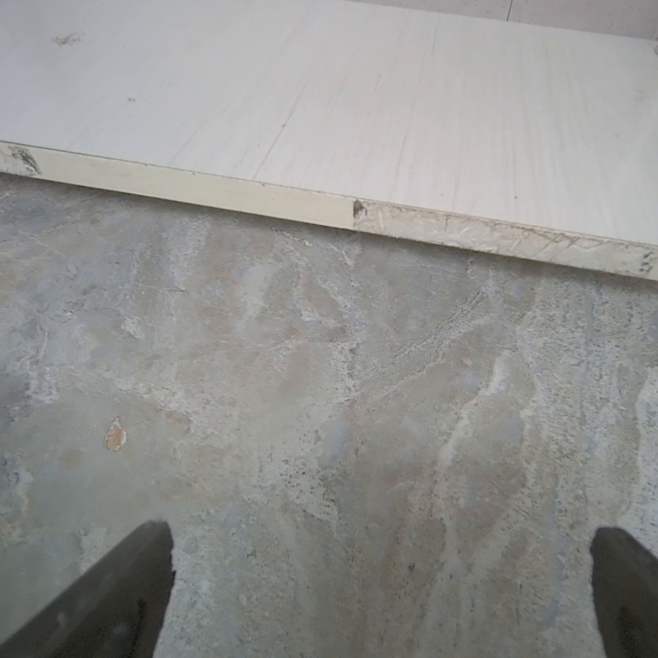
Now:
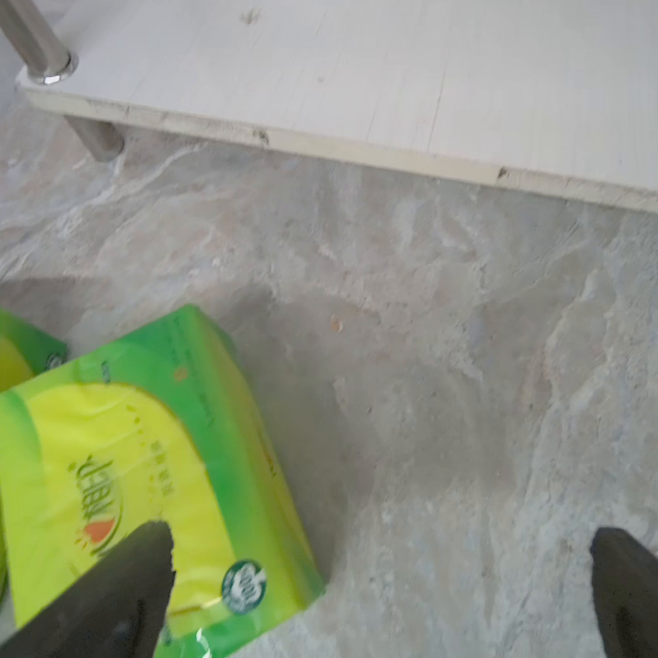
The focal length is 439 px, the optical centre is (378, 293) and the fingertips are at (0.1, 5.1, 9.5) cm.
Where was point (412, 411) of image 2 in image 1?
[211, 587]
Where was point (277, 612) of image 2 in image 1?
out of view
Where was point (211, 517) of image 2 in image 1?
out of view
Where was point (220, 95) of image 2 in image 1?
out of view
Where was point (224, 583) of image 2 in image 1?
out of view
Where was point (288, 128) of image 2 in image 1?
[62, 148]
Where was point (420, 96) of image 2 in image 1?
[259, 121]
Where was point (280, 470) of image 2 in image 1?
out of view
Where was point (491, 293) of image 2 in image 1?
[361, 385]
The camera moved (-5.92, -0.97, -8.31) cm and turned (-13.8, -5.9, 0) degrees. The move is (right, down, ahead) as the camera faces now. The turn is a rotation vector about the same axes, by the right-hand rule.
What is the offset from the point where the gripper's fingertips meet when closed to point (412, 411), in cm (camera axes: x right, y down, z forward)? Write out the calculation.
In image 1: (211, 587)
Lens distortion: small
With the camera's turn undone = (211, 587) rotated by (13.8, 5.9, 0) degrees = (277, 447)
Shift in x = 277 - 412 = -135 px
Pixels from centre = 277 - 378 = -101 px
Depth = (focal length × move right - pixels from centre × move ahead) / shift = (439 × (-5.92) - (-101) × (-8.31)) / (-135) = (-2598.88 - 839.31) / (-135) = -3438.19 / (-135) = 25.5 cm
Right of the camera ≈ 2.0 cm
Down from the camera ≈ 6.4 cm
Offset = (right, down, depth) - fingertips = (2.0, 6.4, 25.5) - (0.1, 5.1, 9.5) = (1.9, 1.3, 16.0) cm
Between the fingers? no
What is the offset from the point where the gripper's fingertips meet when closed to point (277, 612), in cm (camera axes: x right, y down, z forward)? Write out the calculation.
In image 1: out of view, so can't triangulate
Depth ≈ 15.7 cm
Right of the camera ≈ -3.6 cm
Down from the camera ≈ 10.7 cm
Offset = (right, down, depth) - fingertips = (-3.6, 10.7, 15.7) - (0.1, 5.1, 9.5) = (-3.7, 5.6, 6.2) cm
Between the fingers? no
